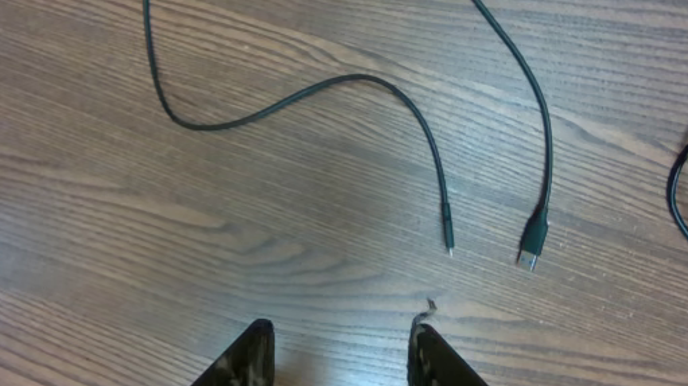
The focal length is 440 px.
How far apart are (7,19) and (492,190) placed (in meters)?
0.417

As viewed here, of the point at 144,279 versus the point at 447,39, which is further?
the point at 144,279

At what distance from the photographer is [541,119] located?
1.084 feet

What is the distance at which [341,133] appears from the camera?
1.130ft

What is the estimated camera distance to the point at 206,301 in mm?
370

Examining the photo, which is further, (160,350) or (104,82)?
(160,350)

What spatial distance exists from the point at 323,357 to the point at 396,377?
6.3cm

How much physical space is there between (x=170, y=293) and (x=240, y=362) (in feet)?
1.091

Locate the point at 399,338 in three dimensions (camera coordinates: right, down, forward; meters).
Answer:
(0.045, 0.120, 0.360)

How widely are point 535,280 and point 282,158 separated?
0.223 meters

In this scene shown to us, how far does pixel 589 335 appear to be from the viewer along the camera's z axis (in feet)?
1.137

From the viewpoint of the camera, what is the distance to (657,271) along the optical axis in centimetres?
33.6

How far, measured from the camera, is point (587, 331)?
0.346 metres

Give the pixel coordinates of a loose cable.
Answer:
(532, 245)

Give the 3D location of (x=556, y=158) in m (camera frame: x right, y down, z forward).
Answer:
(0.163, -0.027, 0.333)

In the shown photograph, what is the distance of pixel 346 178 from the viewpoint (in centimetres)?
34.8

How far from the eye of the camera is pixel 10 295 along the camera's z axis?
1.263ft

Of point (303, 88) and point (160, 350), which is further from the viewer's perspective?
point (160, 350)
